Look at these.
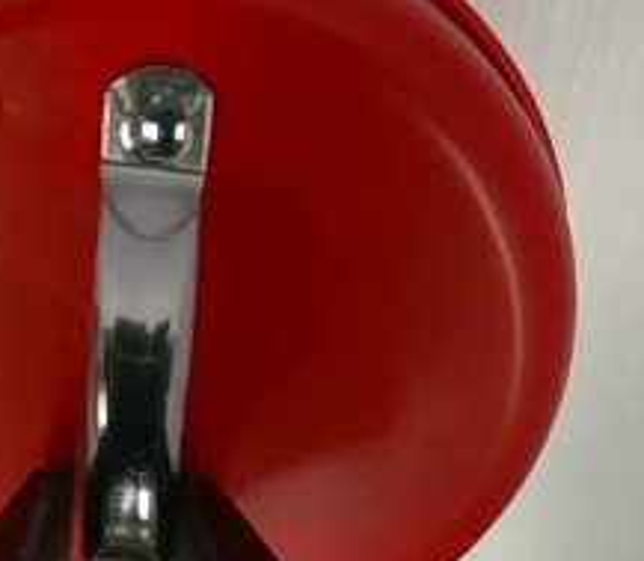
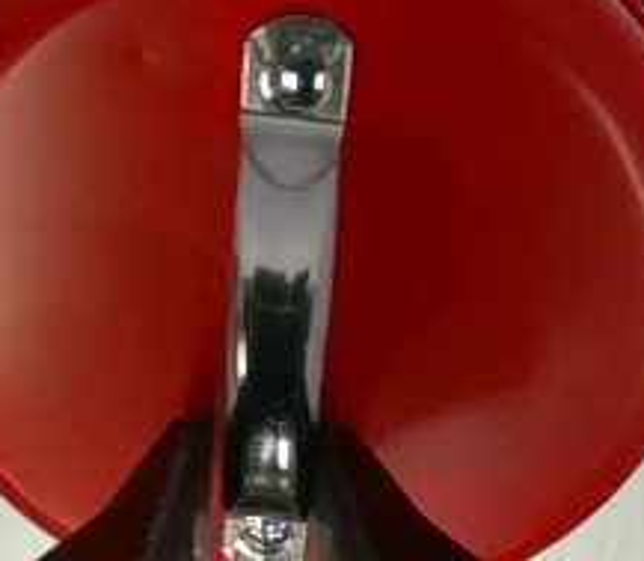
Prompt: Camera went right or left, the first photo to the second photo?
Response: left

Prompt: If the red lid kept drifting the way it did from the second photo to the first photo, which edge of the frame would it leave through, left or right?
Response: left

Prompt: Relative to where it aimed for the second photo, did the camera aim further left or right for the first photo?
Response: right

